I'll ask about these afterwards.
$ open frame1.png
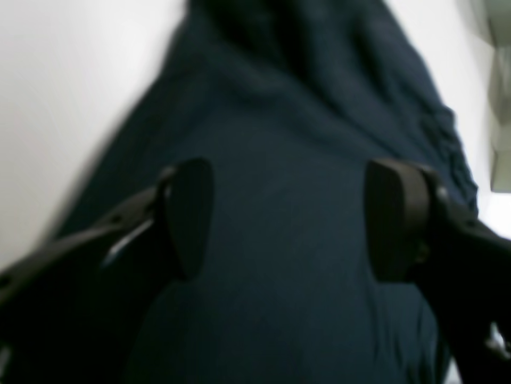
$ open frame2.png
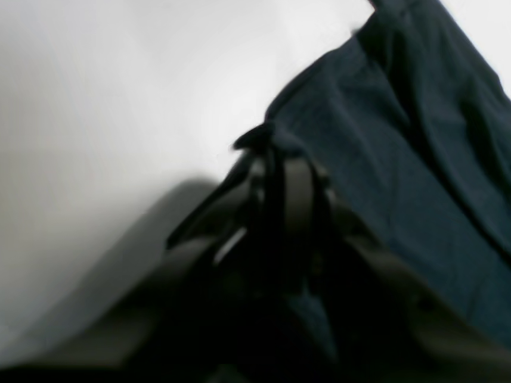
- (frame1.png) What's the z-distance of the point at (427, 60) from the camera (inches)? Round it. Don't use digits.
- Fifteen inches
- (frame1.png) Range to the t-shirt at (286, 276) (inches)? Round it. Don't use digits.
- Nine inches
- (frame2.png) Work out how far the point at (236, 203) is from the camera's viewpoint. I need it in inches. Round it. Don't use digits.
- Four inches
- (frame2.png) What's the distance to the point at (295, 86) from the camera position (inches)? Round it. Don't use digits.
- Nine inches
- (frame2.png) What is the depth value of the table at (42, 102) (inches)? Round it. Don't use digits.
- Seven inches
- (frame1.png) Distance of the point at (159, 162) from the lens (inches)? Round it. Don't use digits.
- Seven inches
